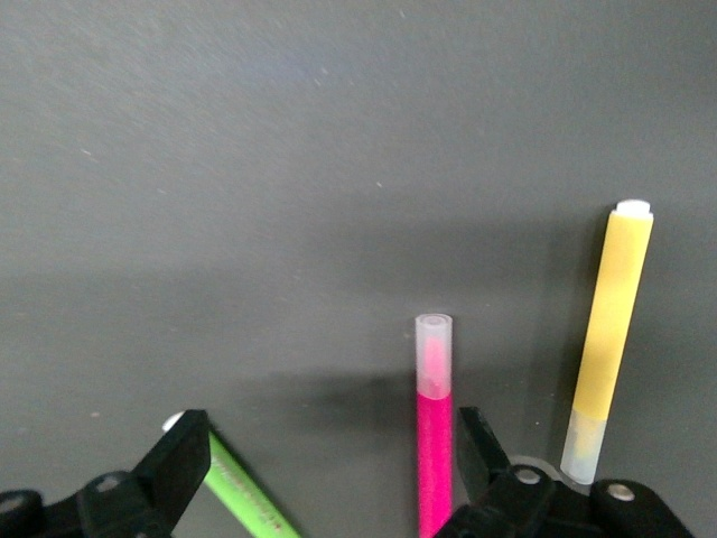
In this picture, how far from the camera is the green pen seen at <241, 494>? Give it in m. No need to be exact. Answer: roughly 0.21m
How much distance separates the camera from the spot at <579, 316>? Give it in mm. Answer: roughly 195mm
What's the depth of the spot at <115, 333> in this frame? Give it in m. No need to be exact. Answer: roughly 0.20m
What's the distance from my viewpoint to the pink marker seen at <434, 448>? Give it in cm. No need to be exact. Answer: roughly 20cm
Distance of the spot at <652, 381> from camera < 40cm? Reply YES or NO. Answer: YES
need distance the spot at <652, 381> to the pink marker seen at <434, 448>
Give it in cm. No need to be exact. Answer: roughly 11cm
